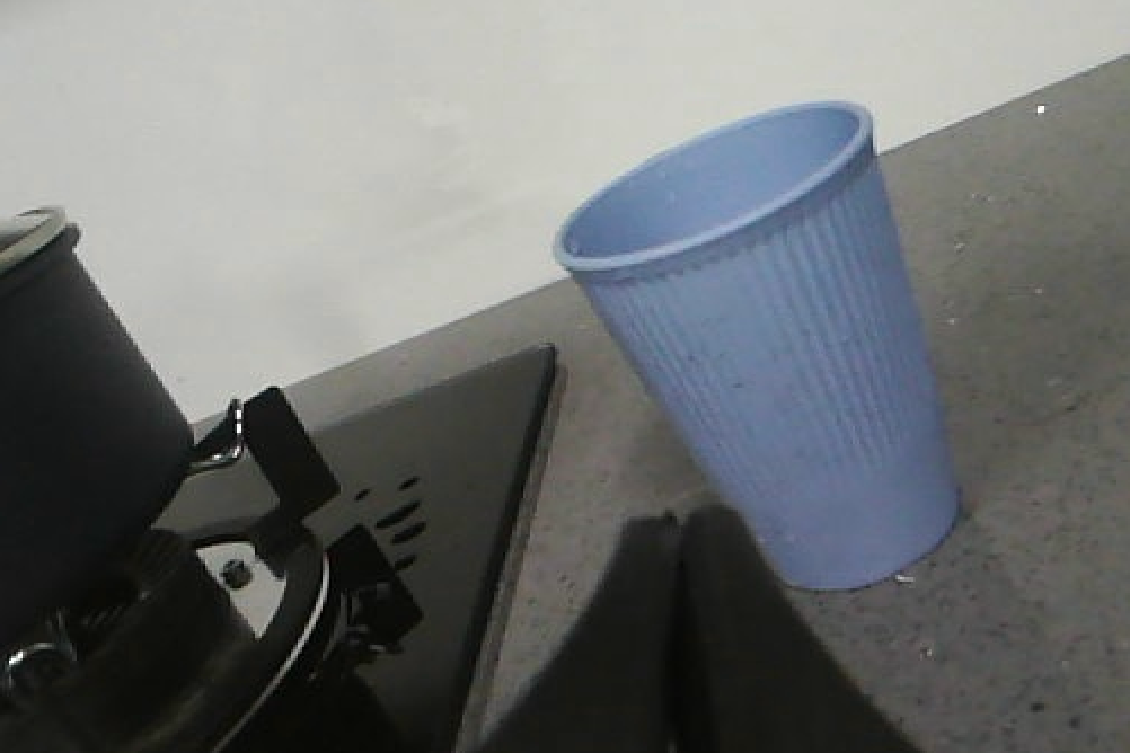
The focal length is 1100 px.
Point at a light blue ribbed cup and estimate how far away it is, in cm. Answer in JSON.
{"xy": [740, 262], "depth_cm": 22.8}
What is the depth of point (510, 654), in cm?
30.9
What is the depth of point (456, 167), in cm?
57.4
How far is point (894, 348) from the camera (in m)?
0.252
